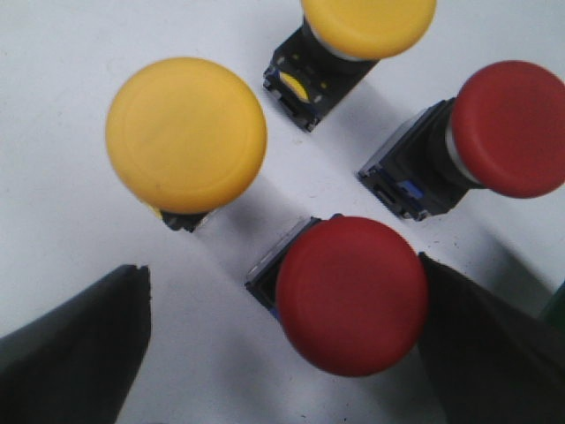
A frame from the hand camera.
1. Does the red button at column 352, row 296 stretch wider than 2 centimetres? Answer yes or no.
Yes.
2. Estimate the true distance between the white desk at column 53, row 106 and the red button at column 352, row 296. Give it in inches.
Close to 5.5 inches.
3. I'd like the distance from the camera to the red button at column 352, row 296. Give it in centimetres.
10.4 centimetres from the camera.
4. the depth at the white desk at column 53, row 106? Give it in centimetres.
It's about 17.1 centimetres away.
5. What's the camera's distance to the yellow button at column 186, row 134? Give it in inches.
It's 4.0 inches away.
